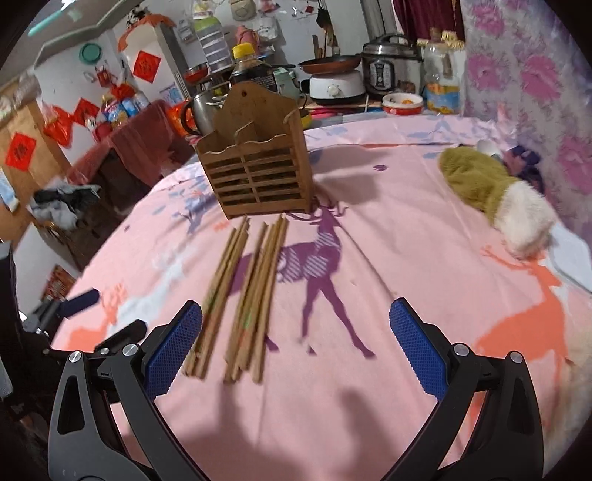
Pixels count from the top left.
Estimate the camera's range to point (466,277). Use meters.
Approx. 0.181 metres.
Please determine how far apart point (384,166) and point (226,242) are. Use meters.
Approx. 0.288 metres.
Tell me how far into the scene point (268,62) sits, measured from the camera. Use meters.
Approx. 1.674 metres.
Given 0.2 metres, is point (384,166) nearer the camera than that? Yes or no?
No.
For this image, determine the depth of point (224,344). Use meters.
Approx. 0.201 metres.
